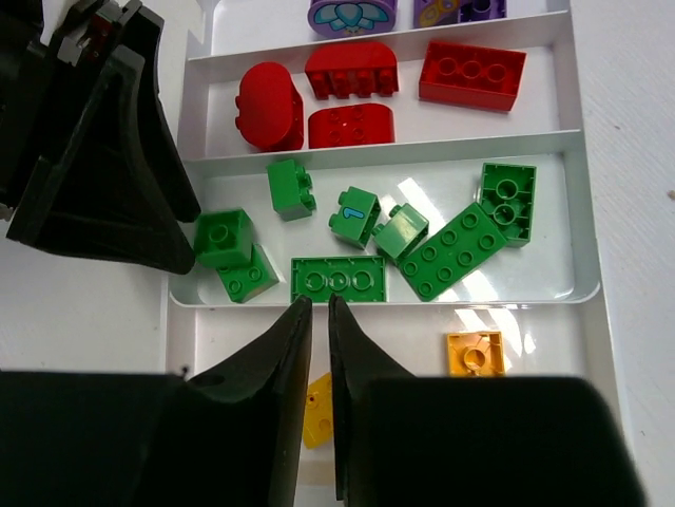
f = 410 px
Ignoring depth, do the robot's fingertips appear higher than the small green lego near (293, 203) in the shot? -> No.
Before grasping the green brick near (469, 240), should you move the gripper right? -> yes
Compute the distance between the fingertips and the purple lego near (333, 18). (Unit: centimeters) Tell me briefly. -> roughly 23.5 cm
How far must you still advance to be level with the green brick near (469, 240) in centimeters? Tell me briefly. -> About 8.4 cm along the axis.
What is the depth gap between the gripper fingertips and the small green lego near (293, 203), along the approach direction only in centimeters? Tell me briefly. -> 11.7 cm from the fingertips.
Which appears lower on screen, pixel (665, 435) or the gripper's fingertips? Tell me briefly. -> In the photo, pixel (665, 435) appears lower than the gripper's fingertips.
